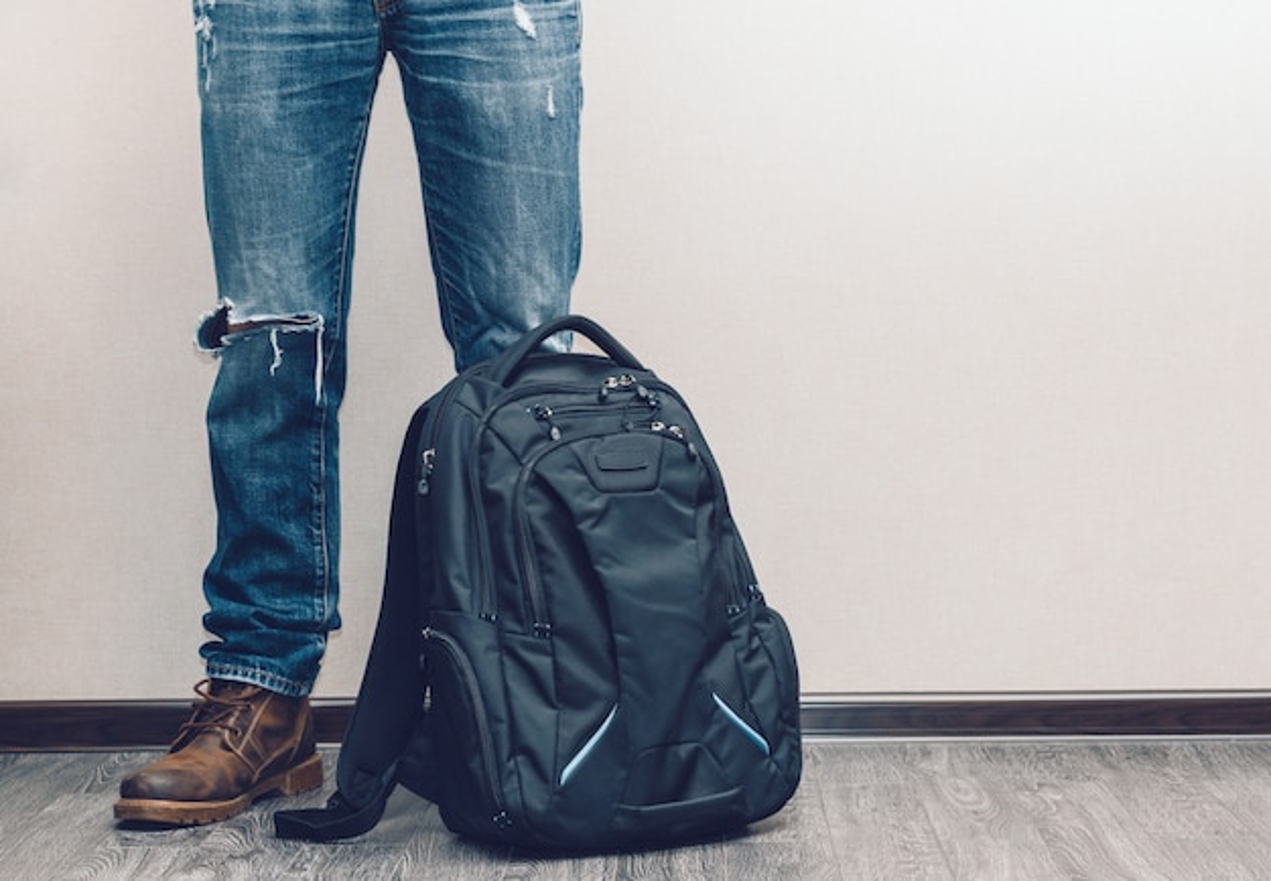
Question: I want to know how far the backpack shoulder strap @ [380, 679] is from the camera. Give it in feet. Answer in JSON.
Answer: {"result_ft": 7.1}

Question: Is the boot sole @ [222, 808] at less than 3.2 feet from the camera? Answer in JSON.
Answer: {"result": false}

Question: Give me the depth of the backpack carry handle @ [547, 333]. Give it in feet. Answer in JSON.
Answer: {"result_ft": 7.1}

